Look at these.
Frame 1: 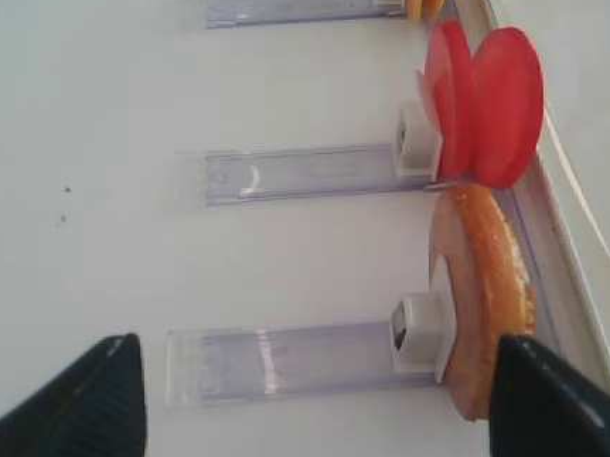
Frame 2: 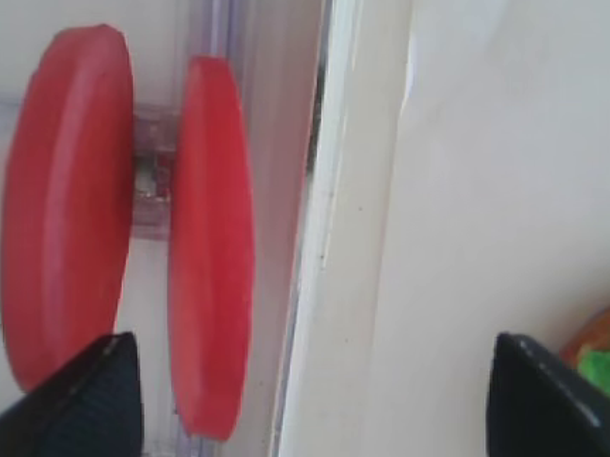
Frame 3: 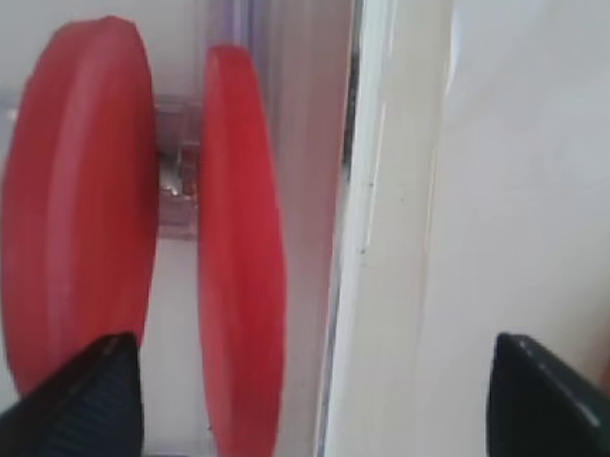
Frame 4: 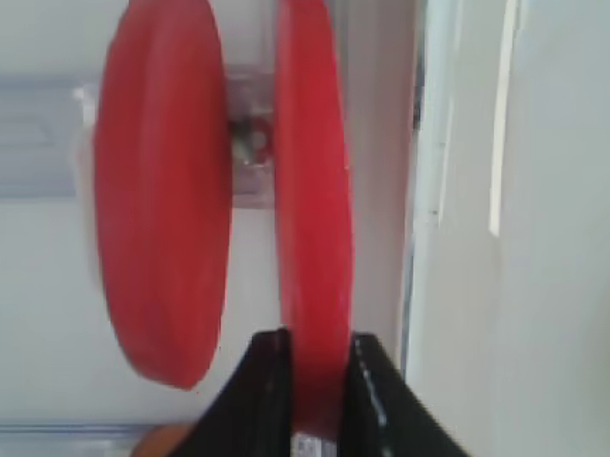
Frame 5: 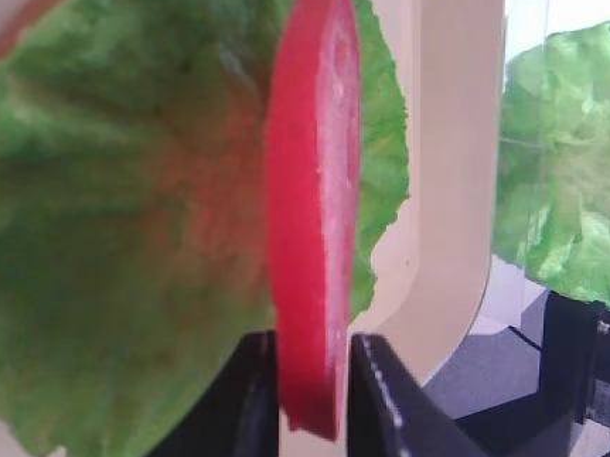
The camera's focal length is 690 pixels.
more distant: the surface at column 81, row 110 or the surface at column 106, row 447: the surface at column 106, row 447
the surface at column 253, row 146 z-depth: 5.8 inches
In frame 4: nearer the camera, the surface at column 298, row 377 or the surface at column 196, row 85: the surface at column 298, row 377
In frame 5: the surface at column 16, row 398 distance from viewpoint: 4.7 inches
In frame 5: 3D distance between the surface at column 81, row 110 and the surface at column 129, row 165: 0.6 inches
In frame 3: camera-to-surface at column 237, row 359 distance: 4.3 inches
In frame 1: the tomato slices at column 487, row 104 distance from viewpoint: 13.8 inches
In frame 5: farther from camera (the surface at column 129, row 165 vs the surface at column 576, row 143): the surface at column 576, row 143
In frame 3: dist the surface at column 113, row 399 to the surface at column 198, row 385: 4.3 inches
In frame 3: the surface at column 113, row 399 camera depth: 4.2 inches
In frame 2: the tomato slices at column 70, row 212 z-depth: 4.6 inches
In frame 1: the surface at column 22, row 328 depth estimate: 13.6 inches
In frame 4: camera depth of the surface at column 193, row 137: 5.0 inches
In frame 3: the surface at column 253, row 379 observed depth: 4.4 inches
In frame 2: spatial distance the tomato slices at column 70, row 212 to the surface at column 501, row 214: 5.3 inches
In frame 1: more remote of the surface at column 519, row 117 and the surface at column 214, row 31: the surface at column 214, row 31
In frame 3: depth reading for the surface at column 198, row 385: 8.3 inches
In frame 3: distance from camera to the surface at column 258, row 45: 6.7 inches
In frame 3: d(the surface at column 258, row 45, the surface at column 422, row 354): 4.1 inches
